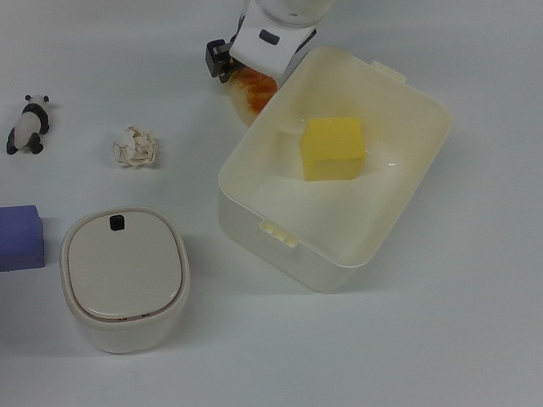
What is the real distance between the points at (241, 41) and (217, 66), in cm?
13.1
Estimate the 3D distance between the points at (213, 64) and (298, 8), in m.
0.182
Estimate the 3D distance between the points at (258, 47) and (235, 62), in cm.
14.5
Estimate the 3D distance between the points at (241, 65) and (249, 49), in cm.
14.2
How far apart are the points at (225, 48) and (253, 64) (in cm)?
11.0
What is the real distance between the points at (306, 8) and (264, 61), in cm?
7.1
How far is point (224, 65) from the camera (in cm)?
92.0
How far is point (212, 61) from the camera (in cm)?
88.3
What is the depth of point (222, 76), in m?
0.952
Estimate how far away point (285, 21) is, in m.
0.750
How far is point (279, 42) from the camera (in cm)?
76.0
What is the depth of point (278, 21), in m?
0.752
